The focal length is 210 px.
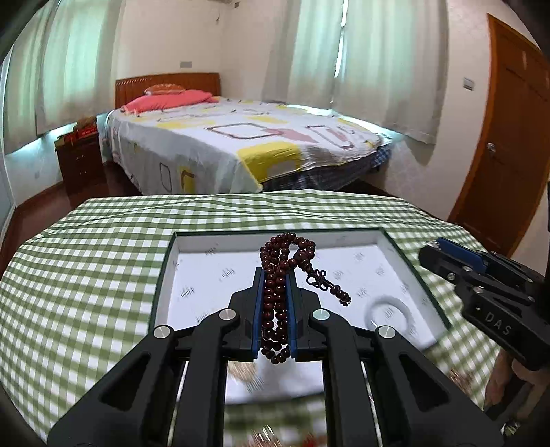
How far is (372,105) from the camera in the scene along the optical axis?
1312mm

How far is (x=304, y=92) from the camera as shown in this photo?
161.7 centimetres

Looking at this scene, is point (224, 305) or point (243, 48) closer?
point (224, 305)

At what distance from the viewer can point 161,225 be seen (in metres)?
0.33

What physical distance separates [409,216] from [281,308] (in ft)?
1.75

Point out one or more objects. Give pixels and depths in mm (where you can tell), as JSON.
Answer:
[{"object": "bed", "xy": [241, 148], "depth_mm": 493}, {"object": "door", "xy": [509, 138]}, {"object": "nightstand", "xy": [79, 162]}, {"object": "green-walled tray", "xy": [165, 275], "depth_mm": 218}]

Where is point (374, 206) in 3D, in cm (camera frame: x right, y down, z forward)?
(25.8, -4.1, 50.9)

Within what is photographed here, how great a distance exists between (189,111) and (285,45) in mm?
1164

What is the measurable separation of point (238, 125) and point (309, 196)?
1.498 ft

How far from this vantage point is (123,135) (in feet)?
3.39

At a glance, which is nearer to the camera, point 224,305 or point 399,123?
point 224,305

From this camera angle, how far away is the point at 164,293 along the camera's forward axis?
0.21 m

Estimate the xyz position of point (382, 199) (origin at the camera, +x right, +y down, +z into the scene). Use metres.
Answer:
(0.306, -0.064, 0.551)

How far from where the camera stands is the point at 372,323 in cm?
21.2

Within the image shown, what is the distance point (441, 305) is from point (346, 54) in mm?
1822

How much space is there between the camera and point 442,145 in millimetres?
1153

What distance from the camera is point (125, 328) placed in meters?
0.17

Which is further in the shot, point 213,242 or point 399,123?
point 399,123
